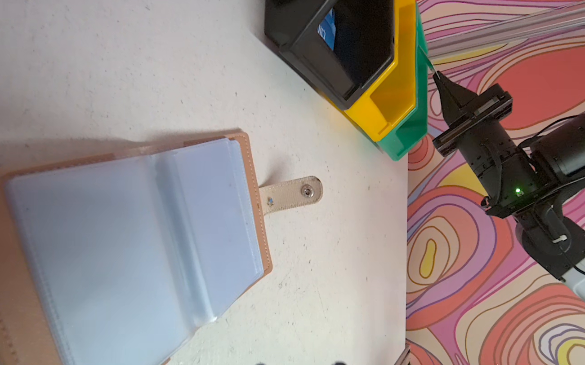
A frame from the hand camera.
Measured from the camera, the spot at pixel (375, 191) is 51.3 cm away.
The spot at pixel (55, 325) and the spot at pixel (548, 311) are 83.8 cm apart.
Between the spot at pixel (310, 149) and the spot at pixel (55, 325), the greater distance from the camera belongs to the spot at pixel (310, 149).
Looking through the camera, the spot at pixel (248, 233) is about 20.8 cm away.
